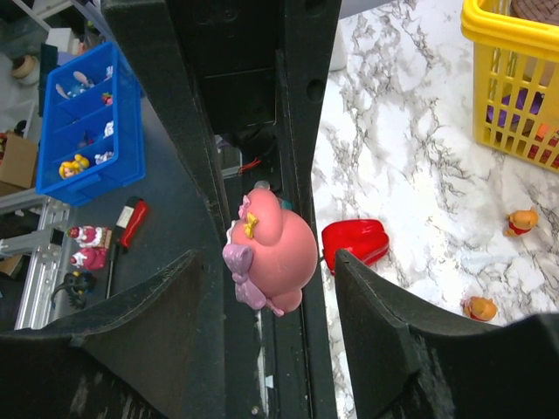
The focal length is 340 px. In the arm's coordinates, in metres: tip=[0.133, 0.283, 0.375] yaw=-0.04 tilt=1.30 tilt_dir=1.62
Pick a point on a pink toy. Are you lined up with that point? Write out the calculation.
Pink toy: pixel (271, 252)
Where the gripper would land if lowered vertically: (267, 256)
Offset right in the picture ≈ 0.005 m
Offset up in the picture ≈ -0.002 m
Picture right, in the arm's axes = (cos(yaw), sin(yaw)) = (cos(-0.04), sin(-0.04)) = (0.999, -0.040)
Picture up, in the arm's axes = (-sin(yaw), cos(yaw)) = (0.040, 0.999)
Move = offset right × picture right + offset up × picture up = 0.005 × (0.999, -0.040) + (-0.002) × (0.040, 0.999) = (0.005, -0.002) m
New position = tip + move = (0.133, 0.283) + (0.005, -0.002) = (0.138, 0.281) m
Length of the move = √(0.005² + (-0.002)²) = 0.005 m
Lined up (within 0.02 m)? 0.005 < 0.02, so yes
